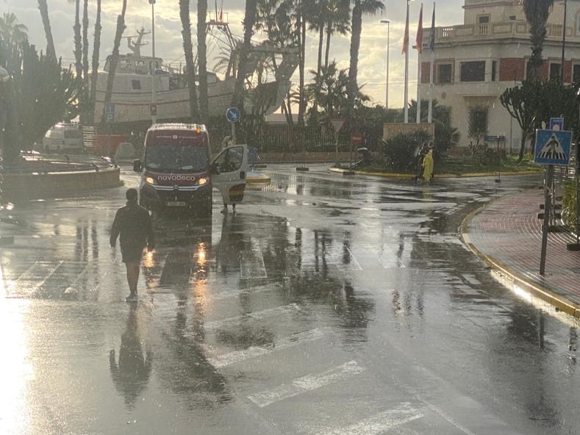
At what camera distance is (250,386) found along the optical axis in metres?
8.21

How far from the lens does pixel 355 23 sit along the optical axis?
64960mm

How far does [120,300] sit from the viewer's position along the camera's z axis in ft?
40.6

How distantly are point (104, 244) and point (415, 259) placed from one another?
6294 millimetres

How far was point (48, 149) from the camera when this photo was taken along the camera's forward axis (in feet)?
188

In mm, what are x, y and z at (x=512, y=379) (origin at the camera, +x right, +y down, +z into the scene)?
(2203, 1605, 8737)

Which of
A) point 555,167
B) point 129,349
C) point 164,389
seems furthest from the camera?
point 555,167

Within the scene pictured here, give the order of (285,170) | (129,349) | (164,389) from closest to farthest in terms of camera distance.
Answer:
(164,389), (129,349), (285,170)

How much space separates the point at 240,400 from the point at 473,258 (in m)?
10.4

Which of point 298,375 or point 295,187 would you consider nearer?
point 298,375

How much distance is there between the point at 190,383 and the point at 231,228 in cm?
1293

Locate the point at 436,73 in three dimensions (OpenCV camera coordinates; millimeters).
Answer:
(11454, -11262, 69288)

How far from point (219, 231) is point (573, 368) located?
12.3 metres

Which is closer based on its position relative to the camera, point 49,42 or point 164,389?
point 164,389

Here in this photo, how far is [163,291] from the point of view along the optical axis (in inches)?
514

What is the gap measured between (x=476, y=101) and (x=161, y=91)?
2385 centimetres

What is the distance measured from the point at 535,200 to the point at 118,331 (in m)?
22.2

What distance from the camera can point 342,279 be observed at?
14.4 metres

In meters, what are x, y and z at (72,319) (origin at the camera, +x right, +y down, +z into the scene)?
(-2.76, 1.29, 11.03)

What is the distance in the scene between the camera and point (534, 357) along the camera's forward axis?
382 inches

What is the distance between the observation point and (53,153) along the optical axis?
158 ft

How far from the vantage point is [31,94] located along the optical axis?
35.2 m
